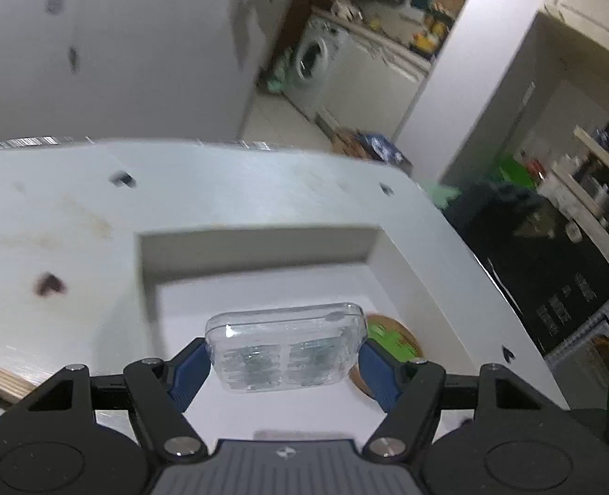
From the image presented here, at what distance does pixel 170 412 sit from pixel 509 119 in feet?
6.498

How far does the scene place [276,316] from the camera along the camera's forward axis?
135 mm

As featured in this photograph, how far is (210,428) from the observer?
8.71 inches

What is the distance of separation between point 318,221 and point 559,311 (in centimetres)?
137.4

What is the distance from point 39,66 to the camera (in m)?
0.680

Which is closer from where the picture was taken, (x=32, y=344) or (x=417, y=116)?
(x=32, y=344)

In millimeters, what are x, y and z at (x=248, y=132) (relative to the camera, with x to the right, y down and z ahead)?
(-370, -773, 2228)

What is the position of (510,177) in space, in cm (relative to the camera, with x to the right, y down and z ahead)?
(115.9, -40.4, 168.3)

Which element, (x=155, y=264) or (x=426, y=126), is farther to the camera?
(x=426, y=126)

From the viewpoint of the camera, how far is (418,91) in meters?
1.783

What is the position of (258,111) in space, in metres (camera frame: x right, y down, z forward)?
(-0.348, -1.060, 2.552)

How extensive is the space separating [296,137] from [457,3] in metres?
1.616

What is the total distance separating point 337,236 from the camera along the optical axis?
14.90 inches

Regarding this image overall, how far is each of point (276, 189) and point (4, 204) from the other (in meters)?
0.354

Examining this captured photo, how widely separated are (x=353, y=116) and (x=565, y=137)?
142.9 centimetres

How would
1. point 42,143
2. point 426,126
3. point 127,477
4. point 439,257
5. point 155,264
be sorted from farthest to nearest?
point 426,126 > point 439,257 > point 42,143 > point 155,264 > point 127,477

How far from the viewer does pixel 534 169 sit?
158.0cm

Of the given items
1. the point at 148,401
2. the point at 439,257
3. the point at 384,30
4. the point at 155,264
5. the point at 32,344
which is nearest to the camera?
the point at 148,401

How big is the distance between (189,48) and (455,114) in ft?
4.333

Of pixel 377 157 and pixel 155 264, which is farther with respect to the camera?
pixel 377 157

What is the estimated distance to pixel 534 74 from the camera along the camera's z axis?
1340mm

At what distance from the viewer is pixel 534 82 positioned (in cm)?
137.8

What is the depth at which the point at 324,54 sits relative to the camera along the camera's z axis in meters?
2.458
